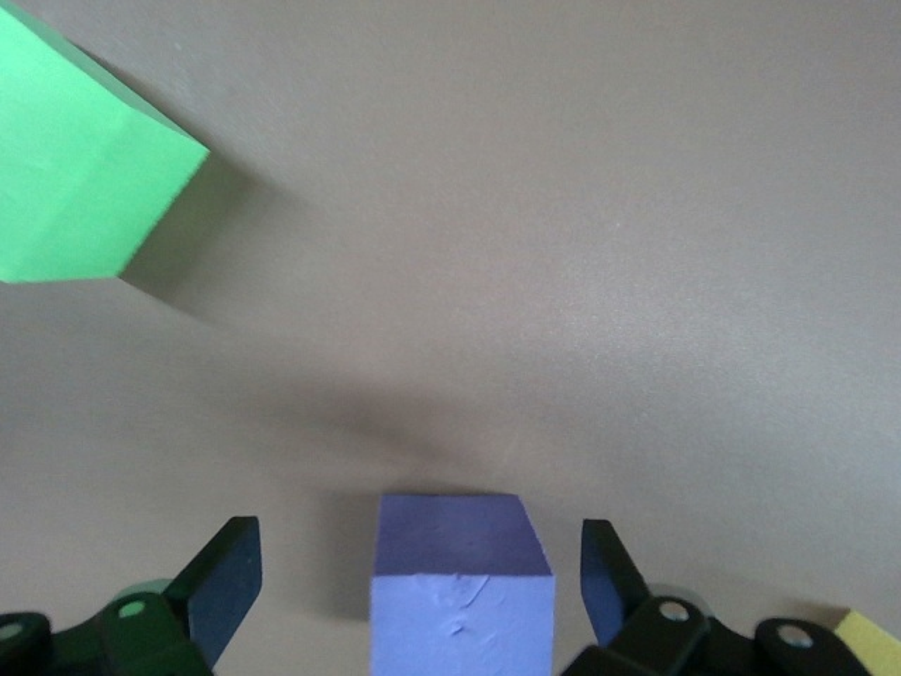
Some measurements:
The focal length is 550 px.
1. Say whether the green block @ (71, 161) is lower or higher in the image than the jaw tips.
Higher.
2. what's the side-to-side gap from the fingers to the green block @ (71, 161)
Left by 9.2 cm.
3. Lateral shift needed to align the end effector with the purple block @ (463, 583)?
Right by 1.3 cm.
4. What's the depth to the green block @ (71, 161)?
Around 14.4 cm.
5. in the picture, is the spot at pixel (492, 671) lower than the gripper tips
Yes.
